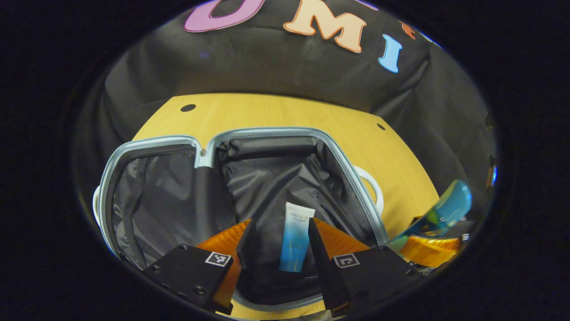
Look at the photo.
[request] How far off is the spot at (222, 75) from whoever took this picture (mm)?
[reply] Depth: 388 mm.
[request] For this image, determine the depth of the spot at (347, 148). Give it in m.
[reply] Close to 0.382 m.
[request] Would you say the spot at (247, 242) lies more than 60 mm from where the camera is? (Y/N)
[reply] Y
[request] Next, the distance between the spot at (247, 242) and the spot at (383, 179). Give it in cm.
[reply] 38.3 cm or so.
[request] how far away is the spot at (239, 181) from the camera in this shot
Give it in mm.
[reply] I'd say 232 mm.
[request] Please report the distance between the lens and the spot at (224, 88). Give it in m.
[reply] It's about 0.444 m away.
